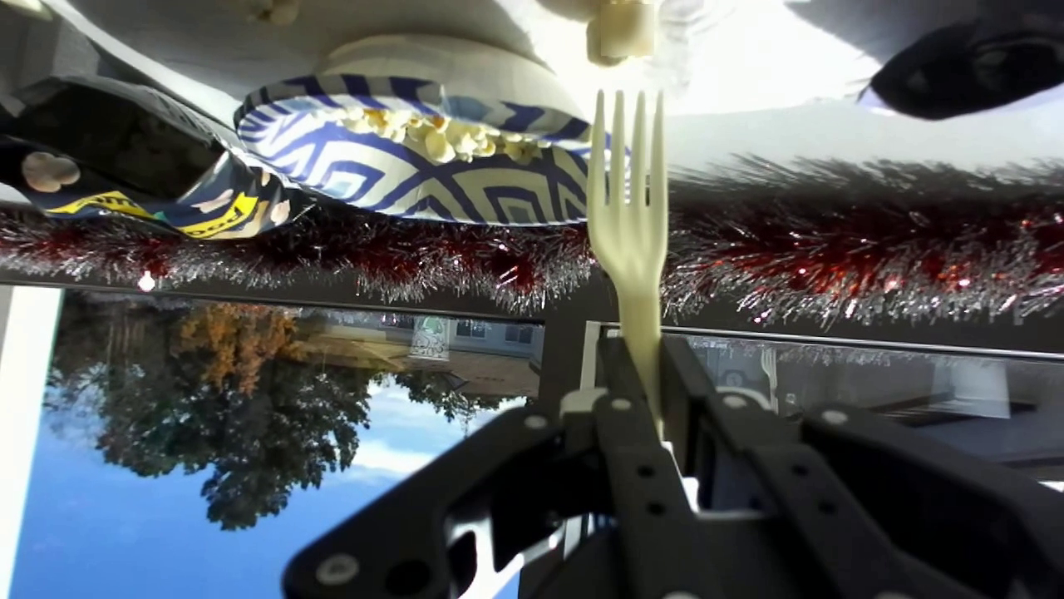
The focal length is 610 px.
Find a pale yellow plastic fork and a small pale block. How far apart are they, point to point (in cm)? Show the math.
Pale yellow plastic fork: pixel (633, 225), depth ≈ 16.7 cm
Small pale block: pixel (627, 32), depth ≈ 16.8 cm
Difference in the image plane ≈ 5.3 cm
Depth difference = 16.8 − 16.7 = 0.1 cm
Straight-line distance = √(difference in the image plane² + depth difference²) = √(5.3² + 0.1²) = 5.3 cm
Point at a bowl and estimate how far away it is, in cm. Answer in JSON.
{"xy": [465, 71], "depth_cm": 17.6}
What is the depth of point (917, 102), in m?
0.157
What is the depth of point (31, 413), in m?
1.401
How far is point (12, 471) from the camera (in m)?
1.337
